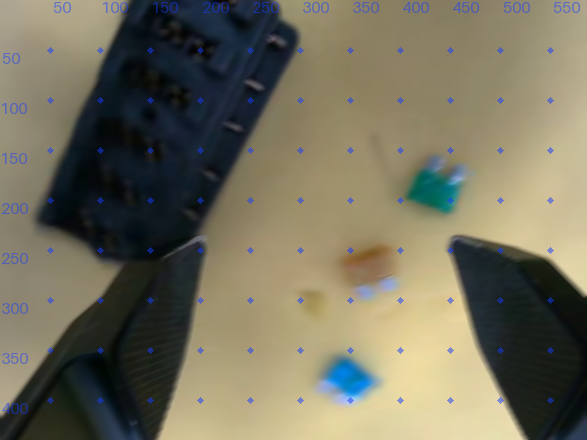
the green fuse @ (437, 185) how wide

17 mm

